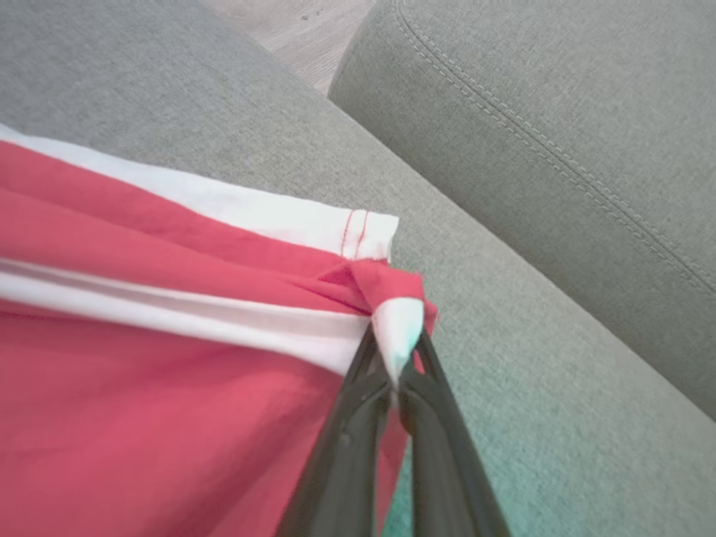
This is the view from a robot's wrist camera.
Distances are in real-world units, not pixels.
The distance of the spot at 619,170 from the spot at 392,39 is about 183 mm.
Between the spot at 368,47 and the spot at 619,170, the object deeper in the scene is the spot at 368,47.
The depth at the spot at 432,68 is 261 mm.
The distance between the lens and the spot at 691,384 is 244 mm.
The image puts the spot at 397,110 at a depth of 285 mm.
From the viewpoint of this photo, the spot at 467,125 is 258 mm away.
